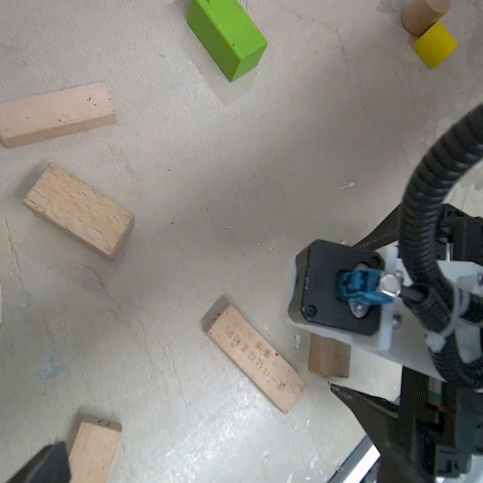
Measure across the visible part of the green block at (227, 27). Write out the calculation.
Actual size ≈ 3.9 cm
Endpoints: (203, 45), (246, 14)
Size in pixels = √((246 - 203)² + (45 - 14)²) = 53 px
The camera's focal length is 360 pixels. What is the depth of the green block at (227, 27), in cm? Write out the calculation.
Distance from the camera = focal length · actual size / size in pixels = 360 · 3.9 / 53 = 26.5 cm
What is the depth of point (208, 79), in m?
0.292
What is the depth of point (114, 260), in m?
0.248
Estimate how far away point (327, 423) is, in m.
0.261
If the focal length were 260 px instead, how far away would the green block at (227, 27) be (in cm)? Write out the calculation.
Distance from the camera = focal length · actual size / size in pixels = 260 · 3.9 / 53 = 19.1 cm
